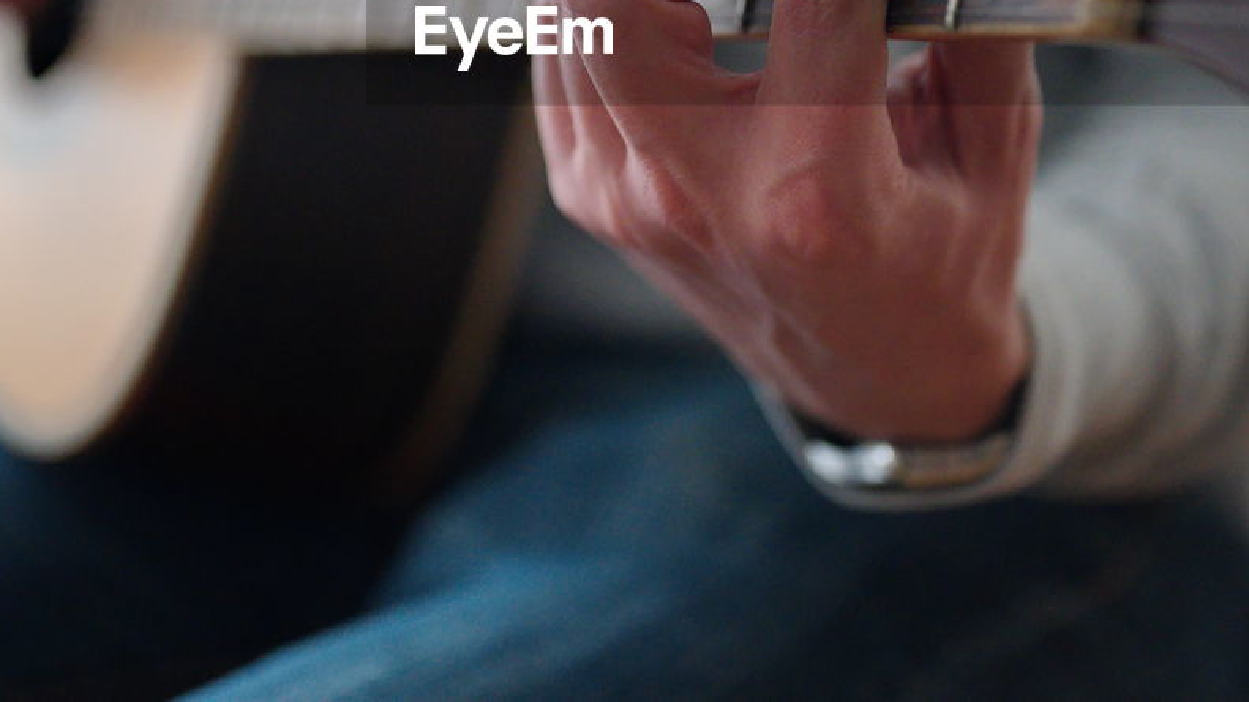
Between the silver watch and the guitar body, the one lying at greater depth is the guitar body.
